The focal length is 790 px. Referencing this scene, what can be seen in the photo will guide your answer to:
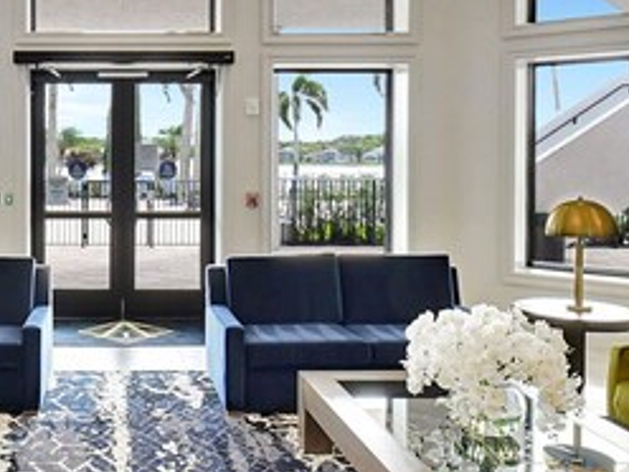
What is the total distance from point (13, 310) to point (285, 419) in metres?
1.83

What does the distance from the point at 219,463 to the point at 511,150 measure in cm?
378

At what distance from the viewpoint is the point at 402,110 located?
686cm

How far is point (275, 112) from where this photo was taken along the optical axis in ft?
21.2

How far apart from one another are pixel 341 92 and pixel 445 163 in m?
1.01

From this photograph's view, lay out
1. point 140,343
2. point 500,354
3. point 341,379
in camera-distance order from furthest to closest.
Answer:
point 140,343, point 341,379, point 500,354

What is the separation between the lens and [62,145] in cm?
639

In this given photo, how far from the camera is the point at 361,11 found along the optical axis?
6764 millimetres

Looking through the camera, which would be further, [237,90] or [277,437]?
[237,90]

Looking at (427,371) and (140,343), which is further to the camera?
(140,343)

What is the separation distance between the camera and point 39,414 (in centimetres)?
434

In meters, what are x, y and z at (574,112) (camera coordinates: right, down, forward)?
(1.92, -0.97, 6.76)

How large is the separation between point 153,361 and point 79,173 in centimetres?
185

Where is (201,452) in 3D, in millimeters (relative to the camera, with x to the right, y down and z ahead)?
(-584, 1087, 4013)

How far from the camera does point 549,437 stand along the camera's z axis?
3.38 meters

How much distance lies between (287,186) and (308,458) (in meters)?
3.10

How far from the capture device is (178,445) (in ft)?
13.4

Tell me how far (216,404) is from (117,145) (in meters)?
2.71

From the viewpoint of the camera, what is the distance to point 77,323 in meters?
6.59

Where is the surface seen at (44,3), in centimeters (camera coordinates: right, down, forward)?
(-222, -193, 614)

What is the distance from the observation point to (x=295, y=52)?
646 cm

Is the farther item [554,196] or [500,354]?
[554,196]

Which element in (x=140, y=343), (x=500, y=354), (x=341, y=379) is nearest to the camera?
(x=500, y=354)
